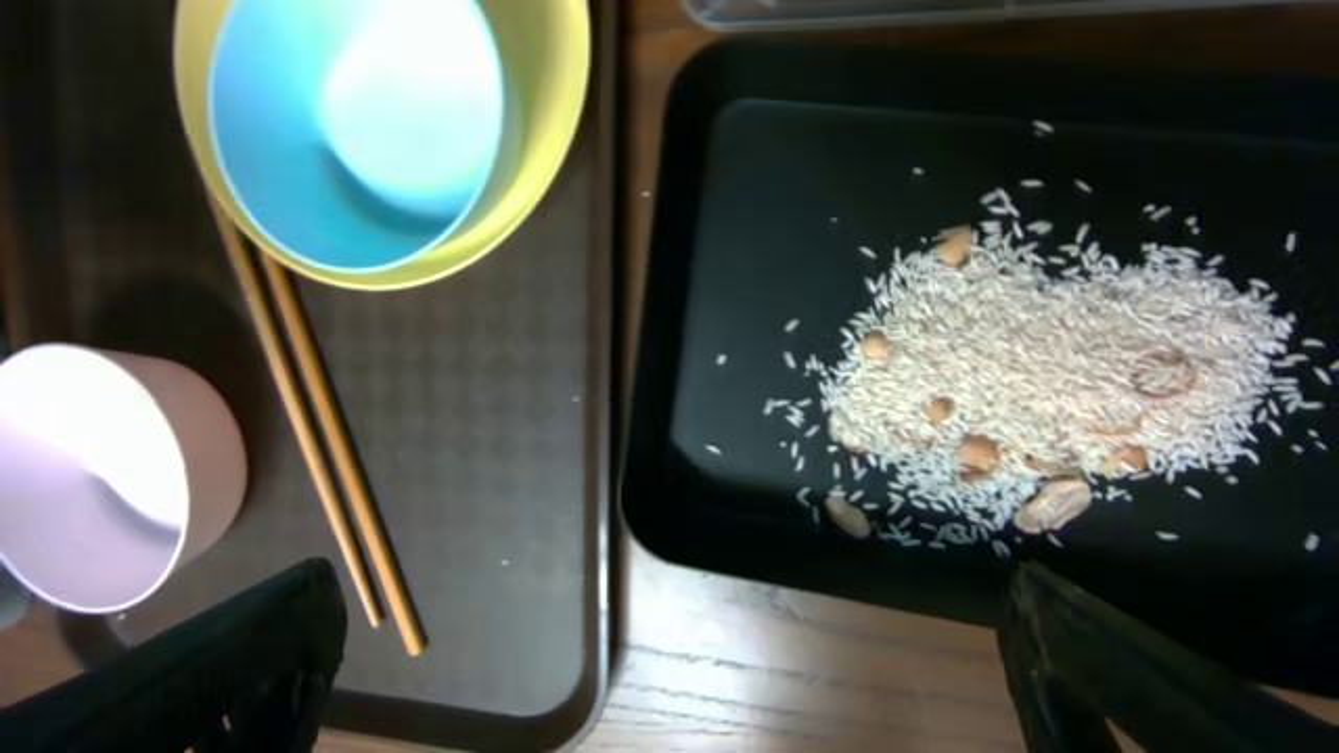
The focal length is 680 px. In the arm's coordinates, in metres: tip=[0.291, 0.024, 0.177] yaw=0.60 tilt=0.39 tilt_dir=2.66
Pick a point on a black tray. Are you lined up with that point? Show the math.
Black tray: pixel (806, 124)
Going straight down, the gripper lands at: (751, 419)
Offset right in the image ≈ 0.019 m
Offset up in the image ≈ 0.115 m
Image right, in the arm's axes = (cos(yaw), sin(yaw)) = (cos(0.60), sin(0.60)) = (0.825, 0.565)
Image up, in the arm's axes = (-sin(yaw), cos(yaw)) = (-0.565, 0.825)
Move = offset right · image right + offset up · image up = 0.019 · (0.825, 0.565) + 0.115 · (-0.565, 0.825) = (-0.049, 0.106) m
New position = tip + move = (0.291, 0.024) + (-0.049, 0.106) = (0.242, 0.130) m
Distance to move = √((-0.049)² + 0.106²) = 0.117 m
Lined up (within 0.02 m)? 0.117 ≥ 0.02, so no
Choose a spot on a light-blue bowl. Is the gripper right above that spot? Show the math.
Light-blue bowl: pixel (356, 82)
Going straight down, the gripper lands at: (751, 419)
Offset right in the image ≈ -0.169 m
Offset up in the image ≈ 0.140 m
Image right, in the arm's axes = (cos(yaw), sin(yaw)) = (cos(0.60), sin(0.60)) = (0.825, 0.565)
Image up, in the arm's axes = (-sin(yaw), cos(yaw)) = (-0.565, 0.825)
Move = offset right · image right + offset up · image up = -0.169 · (0.825, 0.565) + 0.140 · (-0.565, 0.825) = (-0.219, 0.020) m
New position = tip + move = (0.291, 0.024) + (-0.219, 0.020) = (0.072, 0.044) m
Distance to move = √((-0.219)² + 0.020²) = 0.220 m
Lined up (within 0.02 m)? 0.220 ≥ 0.02, so no
